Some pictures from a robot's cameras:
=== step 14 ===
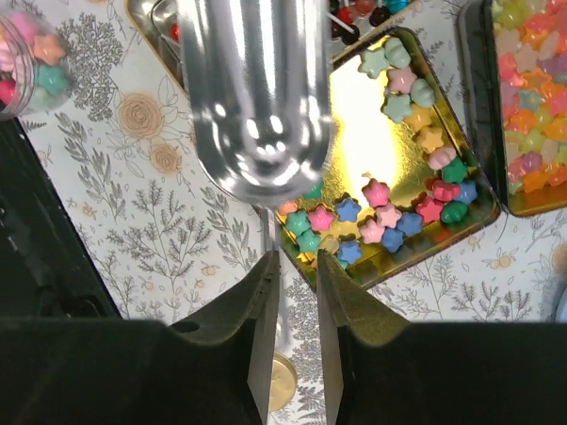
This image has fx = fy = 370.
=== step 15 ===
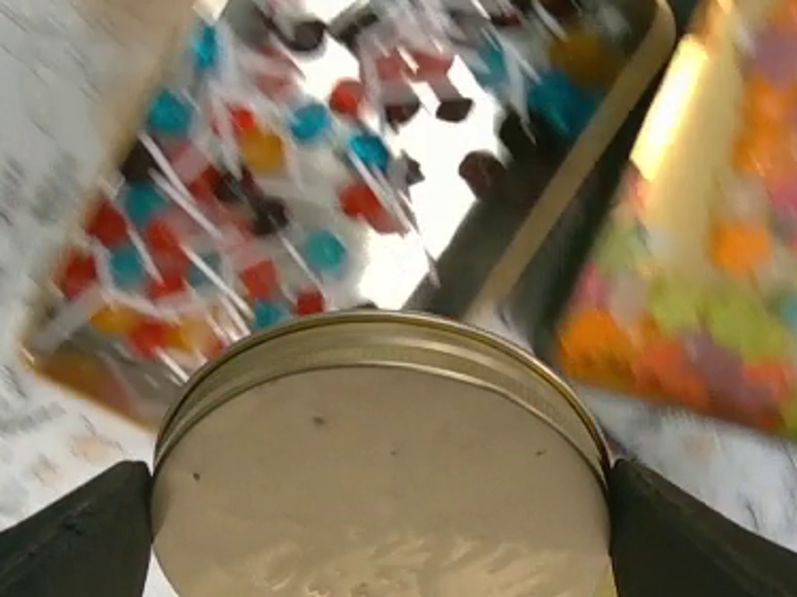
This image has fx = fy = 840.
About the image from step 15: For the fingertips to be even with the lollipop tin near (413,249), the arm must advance 0.136 m.
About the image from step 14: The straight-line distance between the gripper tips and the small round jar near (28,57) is 0.296 m.
